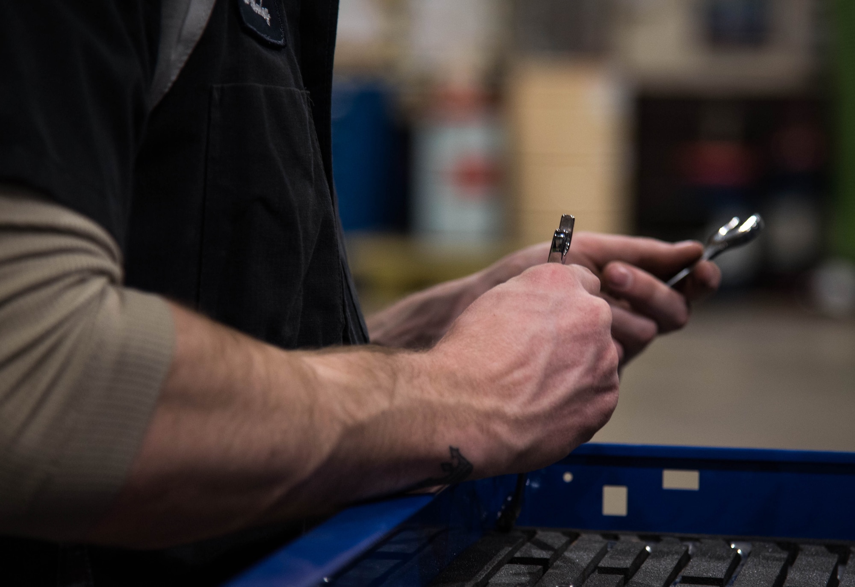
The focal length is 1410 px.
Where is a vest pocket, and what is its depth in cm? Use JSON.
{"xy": [266, 220], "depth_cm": 85.4}
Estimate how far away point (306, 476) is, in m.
0.752
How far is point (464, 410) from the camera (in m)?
0.814
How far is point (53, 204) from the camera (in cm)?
68.0
